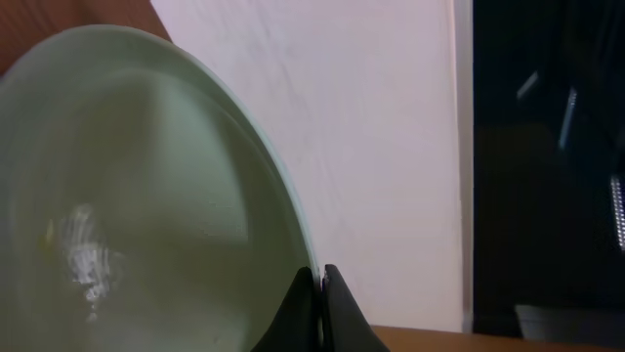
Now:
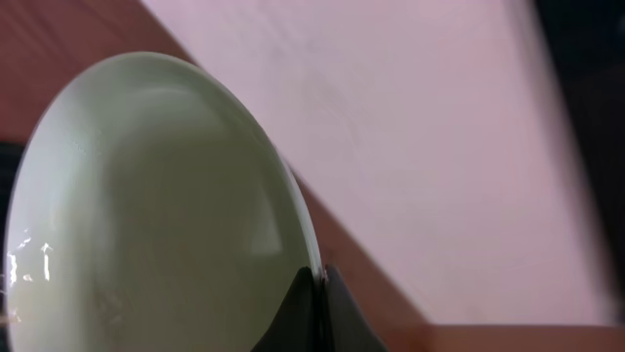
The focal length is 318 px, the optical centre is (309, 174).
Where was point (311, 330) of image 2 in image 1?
on the gripper
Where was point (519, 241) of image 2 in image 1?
[417, 259]
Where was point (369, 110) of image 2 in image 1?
[327, 122]
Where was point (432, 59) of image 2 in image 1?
[392, 94]
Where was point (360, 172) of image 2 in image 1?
[302, 175]
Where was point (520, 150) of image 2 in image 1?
[438, 186]
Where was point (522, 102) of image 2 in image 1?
[450, 148]
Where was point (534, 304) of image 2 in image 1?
[415, 312]
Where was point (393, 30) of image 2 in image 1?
[367, 60]
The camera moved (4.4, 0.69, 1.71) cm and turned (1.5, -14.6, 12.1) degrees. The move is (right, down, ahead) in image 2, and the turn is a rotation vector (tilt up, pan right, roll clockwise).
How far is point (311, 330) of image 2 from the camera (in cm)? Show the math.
In image 1: it moves with the camera, so can't triangulate
Estimated depth: about 6.2 cm
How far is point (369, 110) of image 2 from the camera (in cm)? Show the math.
In image 1: (327, 122)
Lens distortion: small
With the camera's turn undone = (327, 122) rotated by (-1.5, 14.6, -12.1) degrees = (399, 117)
Disparity in x = 399 - 369 = 30 px
Pixels from centre = 399 - 309 = 90 px
Depth = (focal length * move right - pixels from centre * move ahead) / disparity = (318 * 4.4 - 90 * 1.71) / 30 = (1399.2 - 153.9) / 30 = 1245.3 / 30 = 41.5 cm
